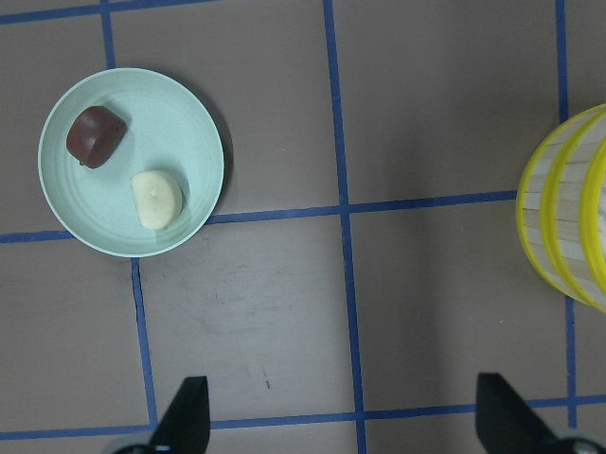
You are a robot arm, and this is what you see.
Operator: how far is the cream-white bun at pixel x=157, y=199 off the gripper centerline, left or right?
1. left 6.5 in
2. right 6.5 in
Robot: 1
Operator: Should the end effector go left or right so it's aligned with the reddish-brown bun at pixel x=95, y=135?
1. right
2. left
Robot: 2
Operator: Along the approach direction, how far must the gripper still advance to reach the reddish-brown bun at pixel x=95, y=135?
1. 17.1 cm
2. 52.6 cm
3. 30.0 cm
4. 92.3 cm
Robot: 3
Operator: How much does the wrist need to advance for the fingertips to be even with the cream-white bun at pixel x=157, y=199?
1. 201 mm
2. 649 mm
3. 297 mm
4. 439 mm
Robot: 3
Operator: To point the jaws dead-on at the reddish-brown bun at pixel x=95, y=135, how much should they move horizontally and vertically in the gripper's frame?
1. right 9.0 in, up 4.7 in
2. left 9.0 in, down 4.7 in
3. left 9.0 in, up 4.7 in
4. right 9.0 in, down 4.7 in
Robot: 3
